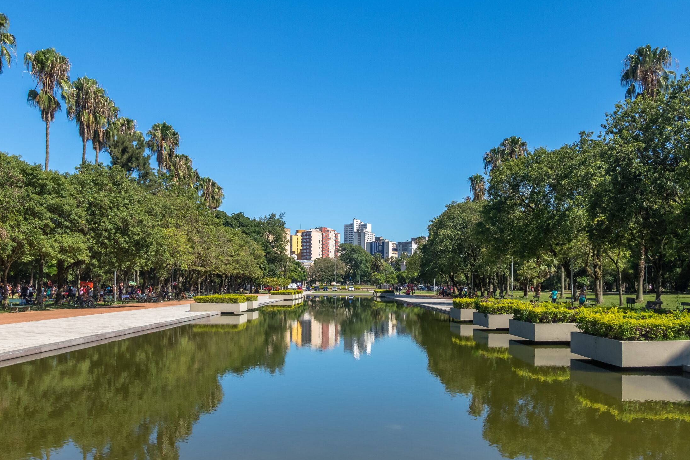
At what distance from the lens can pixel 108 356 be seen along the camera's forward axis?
14834mm

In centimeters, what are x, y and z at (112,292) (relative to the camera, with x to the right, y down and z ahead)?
(-2468, 662, 5756)

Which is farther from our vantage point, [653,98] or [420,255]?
[420,255]

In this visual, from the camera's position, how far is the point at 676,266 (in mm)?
59265

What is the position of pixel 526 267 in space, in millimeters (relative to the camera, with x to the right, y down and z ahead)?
(15637, 3192, 45556)

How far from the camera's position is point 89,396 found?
32.4 ft

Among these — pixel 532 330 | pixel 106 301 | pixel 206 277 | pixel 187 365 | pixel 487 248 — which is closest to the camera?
pixel 187 365

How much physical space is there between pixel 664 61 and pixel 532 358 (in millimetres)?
27766

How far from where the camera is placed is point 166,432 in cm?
763

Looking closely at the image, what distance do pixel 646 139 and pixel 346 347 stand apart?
1544cm

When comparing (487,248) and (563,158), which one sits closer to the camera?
(563,158)

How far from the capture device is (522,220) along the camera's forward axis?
28939mm

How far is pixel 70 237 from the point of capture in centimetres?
2987

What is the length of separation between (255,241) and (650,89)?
55.6m

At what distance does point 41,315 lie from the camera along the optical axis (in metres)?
27.9

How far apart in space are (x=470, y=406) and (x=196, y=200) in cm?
4631

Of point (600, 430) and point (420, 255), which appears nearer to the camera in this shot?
point (600, 430)

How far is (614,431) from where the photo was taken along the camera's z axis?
762 cm

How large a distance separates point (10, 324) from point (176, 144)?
3962 centimetres

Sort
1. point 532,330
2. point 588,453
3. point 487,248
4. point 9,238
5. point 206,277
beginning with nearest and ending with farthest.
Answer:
point 588,453 → point 532,330 → point 9,238 → point 487,248 → point 206,277

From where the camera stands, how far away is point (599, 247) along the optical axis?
25373mm

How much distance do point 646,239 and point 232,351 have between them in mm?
18075

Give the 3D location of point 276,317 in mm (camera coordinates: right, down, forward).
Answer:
(-4057, 5204, 31697)
